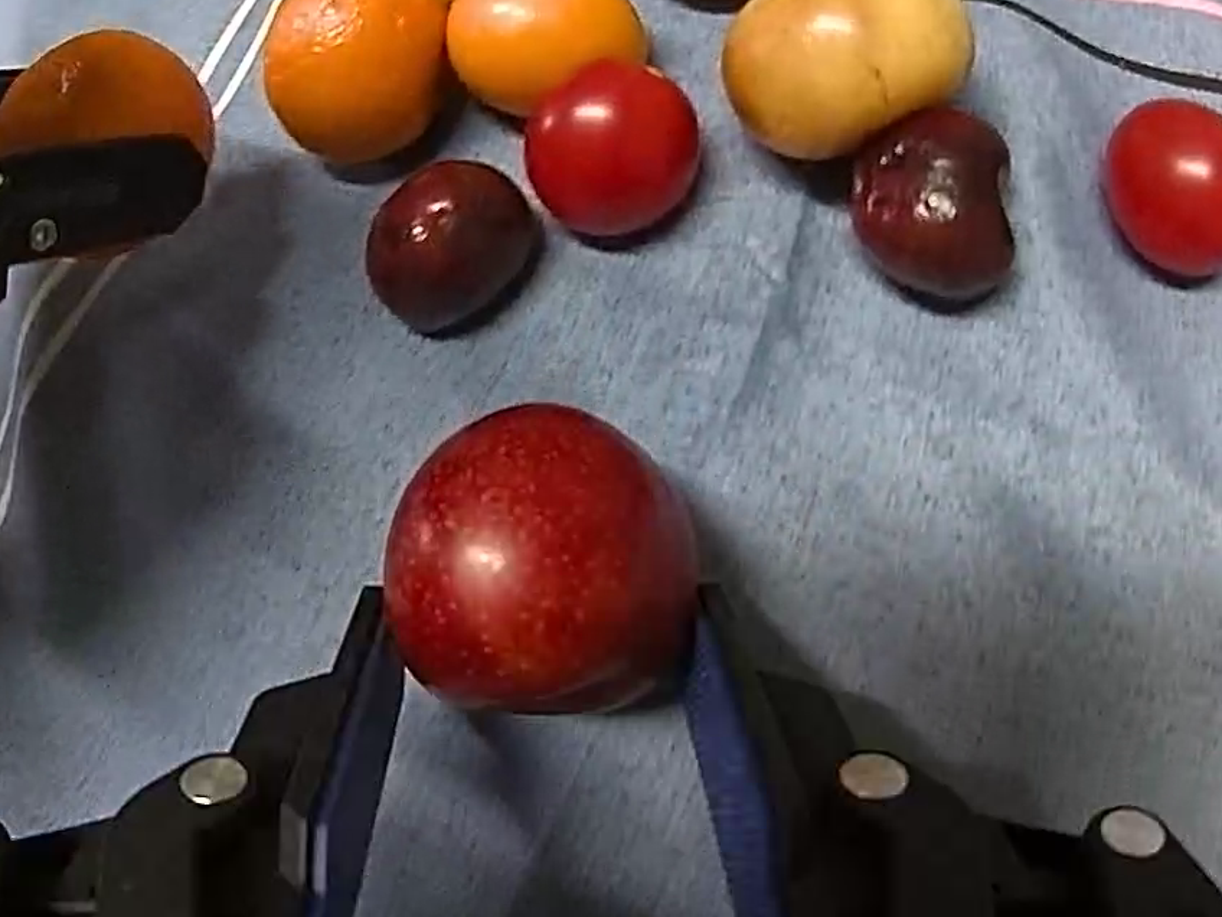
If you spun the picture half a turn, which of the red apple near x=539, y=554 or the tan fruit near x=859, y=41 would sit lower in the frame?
The tan fruit.

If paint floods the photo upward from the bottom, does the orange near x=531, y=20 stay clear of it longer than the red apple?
Yes.

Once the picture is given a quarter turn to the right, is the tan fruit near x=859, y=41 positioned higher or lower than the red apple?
Lower.

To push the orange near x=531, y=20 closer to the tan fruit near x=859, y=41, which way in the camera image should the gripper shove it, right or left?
Right.

